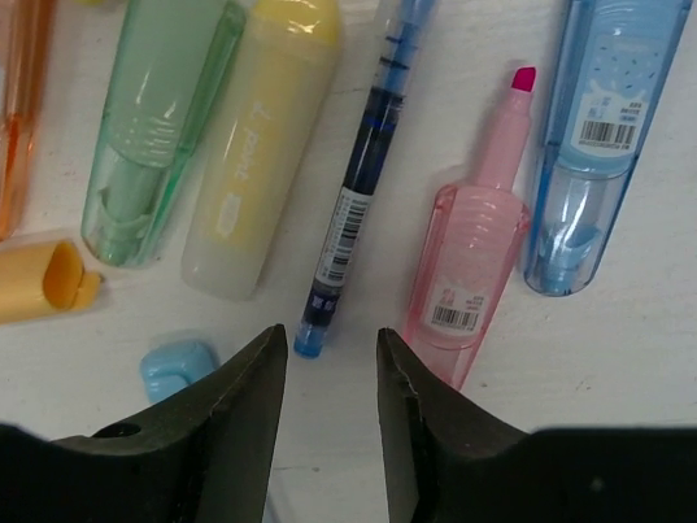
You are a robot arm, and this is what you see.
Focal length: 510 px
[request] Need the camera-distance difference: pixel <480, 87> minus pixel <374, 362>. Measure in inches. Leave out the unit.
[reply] -1.3
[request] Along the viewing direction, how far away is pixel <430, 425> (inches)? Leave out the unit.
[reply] 3.1
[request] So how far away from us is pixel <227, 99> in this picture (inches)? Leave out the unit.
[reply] 5.4
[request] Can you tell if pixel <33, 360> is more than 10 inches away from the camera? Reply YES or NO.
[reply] NO
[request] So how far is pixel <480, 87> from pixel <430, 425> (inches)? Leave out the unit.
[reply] 3.8
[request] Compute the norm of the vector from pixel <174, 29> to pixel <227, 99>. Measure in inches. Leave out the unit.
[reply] 0.8
